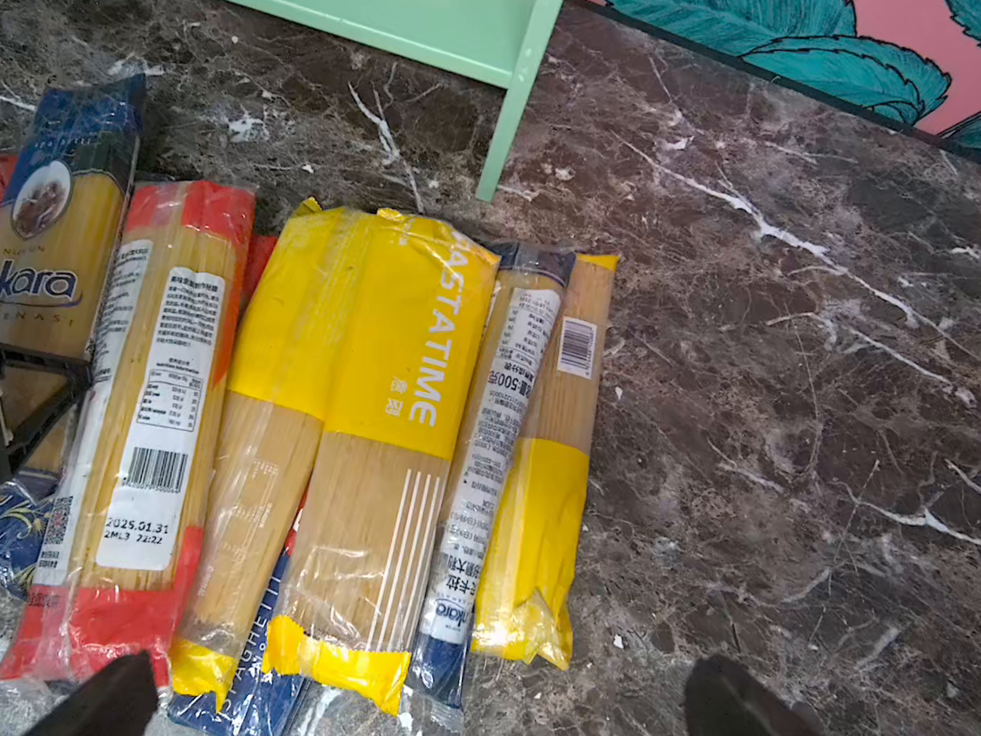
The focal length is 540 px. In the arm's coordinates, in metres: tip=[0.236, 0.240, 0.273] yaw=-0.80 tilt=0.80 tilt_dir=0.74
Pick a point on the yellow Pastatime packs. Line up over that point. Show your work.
Yellow Pastatime packs: pixel (386, 378)
Spot straight below the gripper: (398, 613)
Error right in the picture ≈ -0.007 m
Error up in the picture ≈ 0.120 m
Picture right, in the arm's axes = (cos(yaw), sin(yaw)) = (cos(-0.80), sin(-0.80)) = (0.697, -0.717)
Picture up, in the arm's axes = (-sin(yaw), cos(yaw)) = (0.717, 0.697)
Move = error right * picture right + error up * picture up = -0.007 * (0.697, -0.717) + 0.120 * (0.717, 0.697) = (0.081, 0.089) m
Goal = tip + move = (0.236, 0.240) + (0.081, 0.089) = (0.317, 0.329) m
Length of the move = sqrt(0.081^2 + 0.089^2) = 0.120 m
Already lined up (within 0.02 m)? 0.120 >= 0.02, so no
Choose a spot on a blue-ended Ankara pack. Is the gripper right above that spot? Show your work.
Blue-ended Ankara pack: pixel (55, 247)
Spot straight below the gripper: (398, 613)
Error right in the picture ≈ -0.208 m
Error up in the picture ≈ 0.194 m
Picture right, in the arm's axes = (cos(yaw), sin(yaw)) = (cos(-0.80), sin(-0.80)) = (0.697, -0.717)
Picture up, in the arm's axes = (-sin(yaw), cos(yaw)) = (0.717, 0.697)
Move = error right * picture right + error up * picture up = -0.208 * (0.697, -0.717) + 0.194 * (0.717, 0.697) = (-0.006, 0.284) m
Goal = tip + move = (0.236, 0.240) + (-0.006, 0.284) = (0.230, 0.524) m
Length of the move = sqrt((-0.006)^2 + 0.284^2) = 0.284 m
Lined up (within 0.02 m)? 0.284 >= 0.02, so no
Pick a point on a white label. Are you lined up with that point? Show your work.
White label: pixel (147, 421)
Spot straight below the gripper: (398, 613)
Error right in the picture ≈ -0.139 m
Error up in the picture ≈ 0.093 m
Picture right, in the arm's axes = (cos(yaw), sin(yaw)) = (cos(-0.80), sin(-0.80)) = (0.697, -0.717)
Picture up, in the arm's axes = (-sin(yaw), cos(yaw)) = (0.717, 0.697)
Move = error right * picture right + error up * picture up = -0.139 * (0.697, -0.717) + 0.093 * (0.717, 0.697) = (-0.030, 0.164) m
Goal = tip + move = (0.236, 0.240) + (-0.030, 0.164) = (0.206, 0.404) m
Length of the move = sqrt((-0.030)^2 + 0.164^2) = 0.167 m
Lined up (within 0.02 m)? 0.167 >= 0.02, so no
